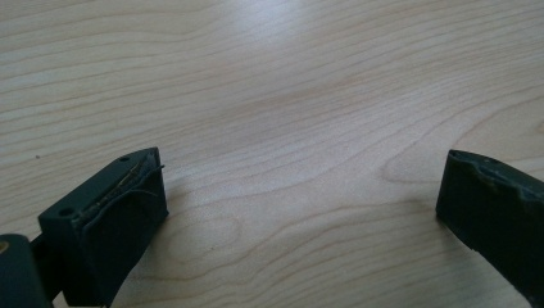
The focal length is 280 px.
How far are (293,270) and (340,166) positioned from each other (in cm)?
4.1

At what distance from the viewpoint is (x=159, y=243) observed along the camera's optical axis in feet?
0.31

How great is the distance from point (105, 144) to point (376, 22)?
13.2 centimetres

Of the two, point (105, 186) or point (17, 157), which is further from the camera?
point (17, 157)

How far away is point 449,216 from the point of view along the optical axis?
0.266 feet

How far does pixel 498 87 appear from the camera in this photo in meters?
0.12

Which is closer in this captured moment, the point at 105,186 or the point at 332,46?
the point at 105,186

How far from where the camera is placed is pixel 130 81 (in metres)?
0.12

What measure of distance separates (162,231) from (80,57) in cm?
9.2

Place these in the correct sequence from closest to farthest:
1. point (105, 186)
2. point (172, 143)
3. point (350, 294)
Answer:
1. point (105, 186)
2. point (350, 294)
3. point (172, 143)

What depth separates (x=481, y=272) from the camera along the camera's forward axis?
3.54 inches

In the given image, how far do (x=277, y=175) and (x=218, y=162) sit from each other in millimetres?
23

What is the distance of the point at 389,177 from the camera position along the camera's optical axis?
0.335 feet

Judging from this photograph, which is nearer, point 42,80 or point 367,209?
point 367,209

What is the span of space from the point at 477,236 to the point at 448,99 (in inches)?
2.57

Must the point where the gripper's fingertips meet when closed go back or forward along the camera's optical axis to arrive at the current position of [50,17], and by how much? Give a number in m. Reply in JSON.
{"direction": "forward", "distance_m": 0.023}

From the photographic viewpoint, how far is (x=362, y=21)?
13.4 centimetres

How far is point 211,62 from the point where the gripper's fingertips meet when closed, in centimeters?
6.2

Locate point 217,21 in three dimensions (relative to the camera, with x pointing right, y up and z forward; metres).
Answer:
(-0.026, 0.064, 0.134)

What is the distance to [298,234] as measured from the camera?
0.311 ft

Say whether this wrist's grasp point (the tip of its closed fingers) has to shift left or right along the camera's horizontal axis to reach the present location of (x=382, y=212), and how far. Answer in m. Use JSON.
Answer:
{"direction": "right", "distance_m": 0.029}

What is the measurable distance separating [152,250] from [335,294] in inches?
2.43

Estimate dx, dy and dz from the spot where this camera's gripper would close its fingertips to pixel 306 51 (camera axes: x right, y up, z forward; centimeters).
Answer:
(0.6, 5.4, 1.2)

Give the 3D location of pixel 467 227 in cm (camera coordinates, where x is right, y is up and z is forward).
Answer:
(5.3, -2.0, 7.5)

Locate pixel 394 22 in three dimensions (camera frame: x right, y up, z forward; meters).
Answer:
(0.059, 0.064, 0.134)

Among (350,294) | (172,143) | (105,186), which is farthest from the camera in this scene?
(172,143)

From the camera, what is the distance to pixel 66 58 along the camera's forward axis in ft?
0.41
